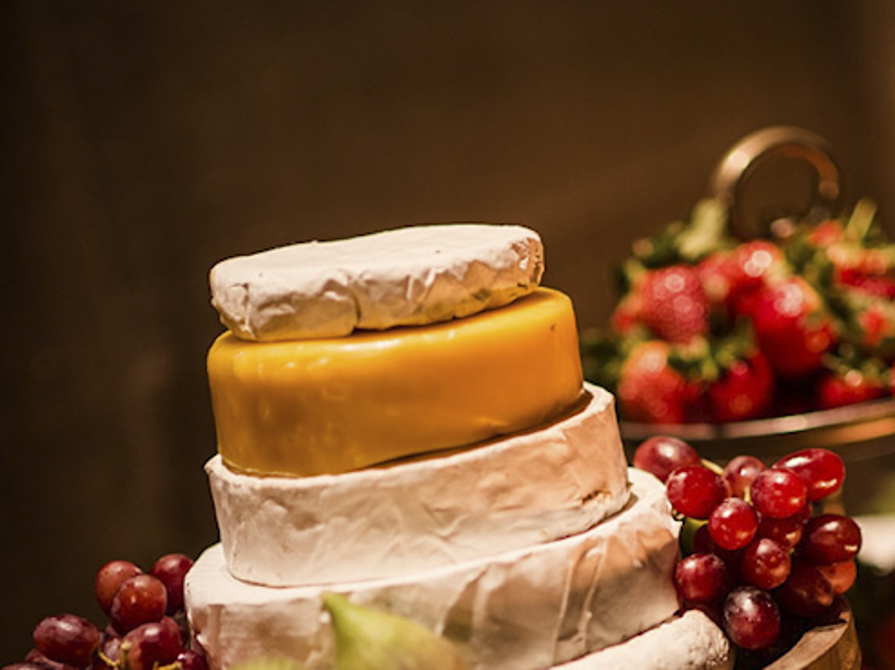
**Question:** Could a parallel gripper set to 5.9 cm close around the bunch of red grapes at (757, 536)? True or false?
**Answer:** false

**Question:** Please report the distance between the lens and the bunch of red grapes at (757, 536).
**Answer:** 82.7 cm

